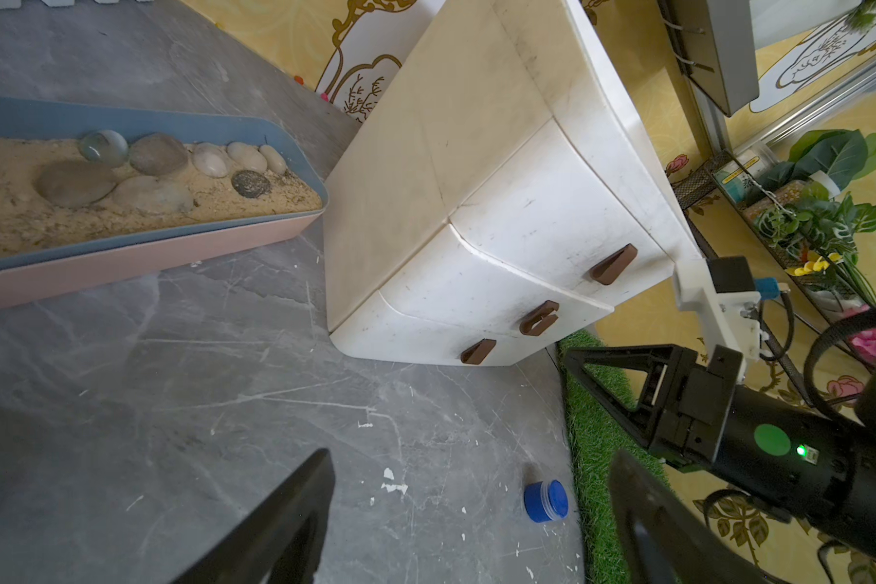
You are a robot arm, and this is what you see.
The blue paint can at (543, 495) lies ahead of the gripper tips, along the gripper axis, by 5.6 inches.
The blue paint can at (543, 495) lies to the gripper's right.
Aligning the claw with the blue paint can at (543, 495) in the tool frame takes 3.1 inches right and 9.5 inches down.
